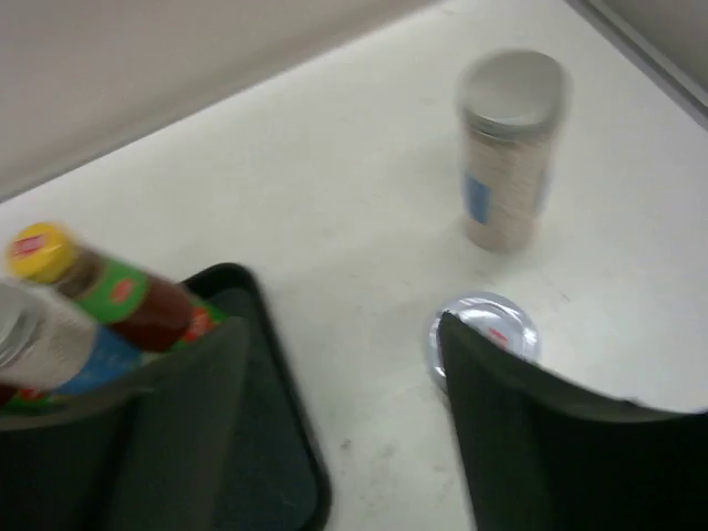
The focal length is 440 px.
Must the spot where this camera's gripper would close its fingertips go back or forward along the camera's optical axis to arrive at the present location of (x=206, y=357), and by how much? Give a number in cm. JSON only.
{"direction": "back", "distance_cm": 4.2}

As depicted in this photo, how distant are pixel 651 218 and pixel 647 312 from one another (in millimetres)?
82

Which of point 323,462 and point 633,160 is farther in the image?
point 633,160

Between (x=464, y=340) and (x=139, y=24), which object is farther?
(x=139, y=24)

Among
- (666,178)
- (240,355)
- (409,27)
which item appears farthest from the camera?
(409,27)

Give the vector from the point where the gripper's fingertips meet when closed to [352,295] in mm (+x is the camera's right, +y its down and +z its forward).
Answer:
(2, 4, 231)

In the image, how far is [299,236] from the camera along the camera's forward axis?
1.384 feet

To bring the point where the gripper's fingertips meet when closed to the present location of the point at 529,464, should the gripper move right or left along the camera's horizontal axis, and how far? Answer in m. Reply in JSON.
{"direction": "right", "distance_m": 0.032}

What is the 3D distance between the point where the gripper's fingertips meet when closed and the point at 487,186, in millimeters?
192

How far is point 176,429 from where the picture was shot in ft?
0.294

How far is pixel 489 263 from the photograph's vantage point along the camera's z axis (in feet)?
1.191

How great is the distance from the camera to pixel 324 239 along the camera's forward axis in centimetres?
41.3

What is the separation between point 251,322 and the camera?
392mm

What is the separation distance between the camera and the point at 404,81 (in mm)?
481

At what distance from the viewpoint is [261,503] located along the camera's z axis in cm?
32.1

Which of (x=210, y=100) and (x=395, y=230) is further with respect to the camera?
(x=210, y=100)

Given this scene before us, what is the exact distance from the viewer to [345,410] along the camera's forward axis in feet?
1.107

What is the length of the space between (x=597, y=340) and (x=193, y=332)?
29.1 centimetres

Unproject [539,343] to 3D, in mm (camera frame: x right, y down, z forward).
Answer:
(138, 56, 325)

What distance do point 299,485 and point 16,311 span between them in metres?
0.221

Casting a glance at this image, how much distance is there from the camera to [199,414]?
0.334 ft

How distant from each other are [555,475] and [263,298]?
0.359m

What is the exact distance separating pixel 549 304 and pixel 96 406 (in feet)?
1.069

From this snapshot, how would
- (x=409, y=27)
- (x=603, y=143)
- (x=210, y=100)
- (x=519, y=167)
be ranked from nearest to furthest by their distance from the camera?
(x=519, y=167) < (x=603, y=143) < (x=409, y=27) < (x=210, y=100)

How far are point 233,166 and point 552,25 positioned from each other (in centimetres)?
38.0

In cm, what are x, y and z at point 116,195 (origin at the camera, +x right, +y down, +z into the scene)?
(-28.4, -8.8, 51.3)

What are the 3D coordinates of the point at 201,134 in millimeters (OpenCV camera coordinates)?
(-186, -163, 523)
